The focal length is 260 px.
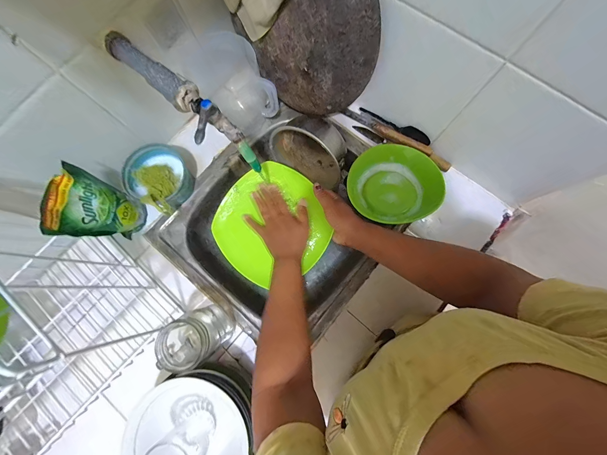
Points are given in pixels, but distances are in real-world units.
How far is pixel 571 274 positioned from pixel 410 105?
495 mm

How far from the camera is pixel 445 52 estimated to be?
0.343 m

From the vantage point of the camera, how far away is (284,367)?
1.027 feet

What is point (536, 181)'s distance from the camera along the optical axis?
0.437 metres

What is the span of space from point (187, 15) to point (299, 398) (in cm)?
57.9

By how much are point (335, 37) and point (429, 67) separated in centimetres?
14.4

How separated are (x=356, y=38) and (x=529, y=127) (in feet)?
0.911

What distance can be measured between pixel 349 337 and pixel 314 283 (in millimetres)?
149

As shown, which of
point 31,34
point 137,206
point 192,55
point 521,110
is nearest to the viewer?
point 31,34

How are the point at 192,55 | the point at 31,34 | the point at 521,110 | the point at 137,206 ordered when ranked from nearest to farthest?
1. the point at 31,34
2. the point at 521,110
3. the point at 192,55
4. the point at 137,206

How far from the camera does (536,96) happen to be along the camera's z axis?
1.060 ft

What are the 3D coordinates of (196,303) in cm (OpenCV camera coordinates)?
(-20.2, 14.3, 48.5)

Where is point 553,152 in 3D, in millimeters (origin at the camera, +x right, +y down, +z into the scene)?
(368, -110, 377)

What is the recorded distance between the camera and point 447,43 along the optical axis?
333 millimetres

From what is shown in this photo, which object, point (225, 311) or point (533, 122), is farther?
point (225, 311)

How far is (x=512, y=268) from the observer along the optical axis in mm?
343

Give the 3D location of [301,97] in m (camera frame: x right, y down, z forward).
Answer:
(-0.003, -0.239, 0.473)

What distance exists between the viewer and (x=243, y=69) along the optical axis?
55.6 centimetres

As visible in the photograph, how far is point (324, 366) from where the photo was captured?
1.463ft

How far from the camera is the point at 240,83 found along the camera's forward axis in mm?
567

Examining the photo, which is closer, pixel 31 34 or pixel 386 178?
pixel 31 34

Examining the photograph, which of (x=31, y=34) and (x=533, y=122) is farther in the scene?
(x=533, y=122)

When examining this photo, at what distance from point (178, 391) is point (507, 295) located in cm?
50.2
